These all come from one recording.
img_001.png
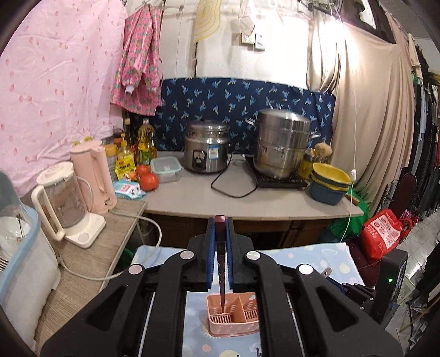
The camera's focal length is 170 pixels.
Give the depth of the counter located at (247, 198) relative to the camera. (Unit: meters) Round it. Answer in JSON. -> {"value_m": 0.72}
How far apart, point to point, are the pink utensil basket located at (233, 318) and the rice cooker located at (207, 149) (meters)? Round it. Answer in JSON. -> {"value_m": 0.70}
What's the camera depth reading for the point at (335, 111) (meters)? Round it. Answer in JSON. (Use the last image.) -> {"value_m": 0.85}
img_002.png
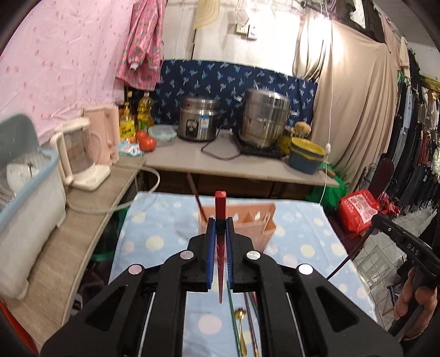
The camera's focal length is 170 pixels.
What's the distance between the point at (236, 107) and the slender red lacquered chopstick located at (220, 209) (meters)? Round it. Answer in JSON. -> {"value_m": 1.18}
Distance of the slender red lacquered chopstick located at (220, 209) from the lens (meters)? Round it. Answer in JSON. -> {"value_m": 0.11}
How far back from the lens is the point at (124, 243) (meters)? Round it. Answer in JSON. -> {"value_m": 0.39}
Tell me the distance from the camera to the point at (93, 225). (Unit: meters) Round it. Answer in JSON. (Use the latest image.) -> {"value_m": 0.34}
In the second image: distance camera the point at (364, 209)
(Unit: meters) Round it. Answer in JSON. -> {"value_m": 0.86}
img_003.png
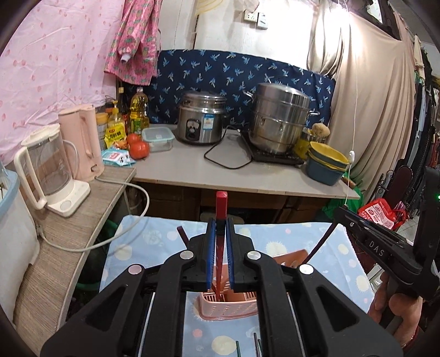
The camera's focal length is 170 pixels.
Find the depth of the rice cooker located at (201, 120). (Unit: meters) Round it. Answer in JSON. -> {"value_m": 0.75}
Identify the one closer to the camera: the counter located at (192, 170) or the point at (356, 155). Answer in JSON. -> {"value": "counter located at (192, 170)"}
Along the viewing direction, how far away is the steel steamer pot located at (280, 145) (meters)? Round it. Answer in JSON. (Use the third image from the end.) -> {"value_m": 0.72}
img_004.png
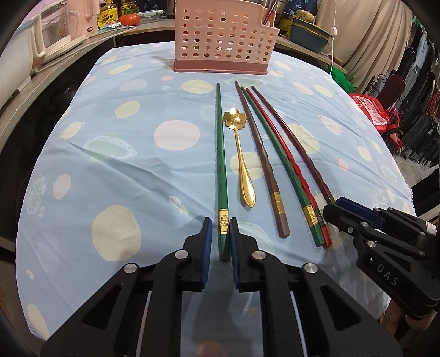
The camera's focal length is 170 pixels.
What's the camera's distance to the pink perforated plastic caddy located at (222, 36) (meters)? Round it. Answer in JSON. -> {"value_m": 0.20}
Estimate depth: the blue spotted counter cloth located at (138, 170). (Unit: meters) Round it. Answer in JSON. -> {"value_m": 0.14}
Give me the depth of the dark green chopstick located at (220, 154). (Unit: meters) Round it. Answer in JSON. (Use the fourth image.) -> {"value_m": 0.16}
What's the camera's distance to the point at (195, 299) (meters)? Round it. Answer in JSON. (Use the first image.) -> {"value_m": 0.34}
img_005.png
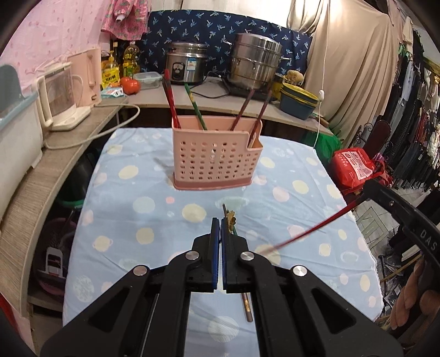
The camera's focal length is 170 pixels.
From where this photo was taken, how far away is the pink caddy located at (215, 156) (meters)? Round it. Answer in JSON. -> {"value_m": 0.32}
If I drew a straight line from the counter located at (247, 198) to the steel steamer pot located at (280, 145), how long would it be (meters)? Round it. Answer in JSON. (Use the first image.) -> {"value_m": 0.28}
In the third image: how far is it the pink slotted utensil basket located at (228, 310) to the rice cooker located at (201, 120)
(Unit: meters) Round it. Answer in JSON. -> {"value_m": 0.73}
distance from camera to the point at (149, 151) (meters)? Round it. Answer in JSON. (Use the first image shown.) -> {"value_m": 0.86}
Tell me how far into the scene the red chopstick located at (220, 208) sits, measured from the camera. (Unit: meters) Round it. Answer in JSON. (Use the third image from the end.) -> {"value_m": 0.11}
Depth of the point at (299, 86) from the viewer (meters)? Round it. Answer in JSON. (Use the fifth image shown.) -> {"value_m": 1.00}
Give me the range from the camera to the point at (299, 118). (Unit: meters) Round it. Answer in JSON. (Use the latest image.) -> {"value_m": 0.79}
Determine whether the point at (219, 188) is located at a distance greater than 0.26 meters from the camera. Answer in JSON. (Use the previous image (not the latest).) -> {"value": false}
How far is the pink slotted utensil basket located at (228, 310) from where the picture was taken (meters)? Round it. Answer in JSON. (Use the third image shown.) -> {"value_m": 0.21}
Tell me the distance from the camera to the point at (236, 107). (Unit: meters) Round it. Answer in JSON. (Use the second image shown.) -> {"value_m": 1.16}
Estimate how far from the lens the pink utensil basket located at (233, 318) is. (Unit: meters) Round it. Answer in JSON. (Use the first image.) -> {"value_m": 0.28}
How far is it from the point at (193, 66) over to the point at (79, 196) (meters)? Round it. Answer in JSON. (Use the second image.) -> {"value_m": 1.03}
